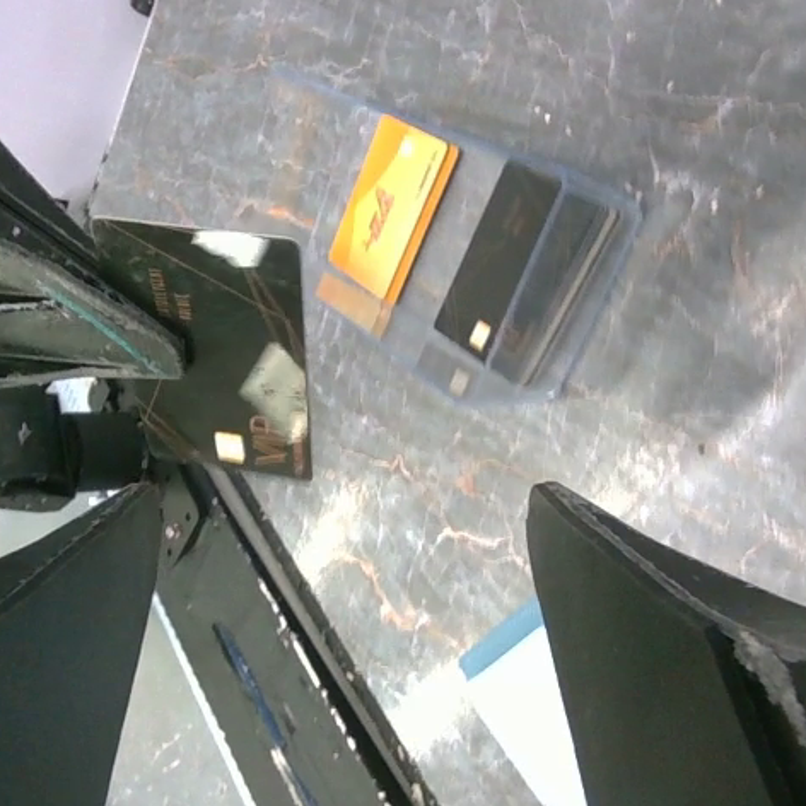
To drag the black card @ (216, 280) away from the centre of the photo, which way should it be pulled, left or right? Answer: Left.
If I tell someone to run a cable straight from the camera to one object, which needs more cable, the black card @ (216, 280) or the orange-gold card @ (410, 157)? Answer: The orange-gold card.
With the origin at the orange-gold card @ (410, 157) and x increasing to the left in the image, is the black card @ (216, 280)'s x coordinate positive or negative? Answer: Positive.
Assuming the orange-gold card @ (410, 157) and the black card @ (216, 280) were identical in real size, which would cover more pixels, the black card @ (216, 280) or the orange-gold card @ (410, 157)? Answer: The black card.
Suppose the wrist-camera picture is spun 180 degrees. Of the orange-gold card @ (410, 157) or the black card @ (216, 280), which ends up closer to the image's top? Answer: The black card.
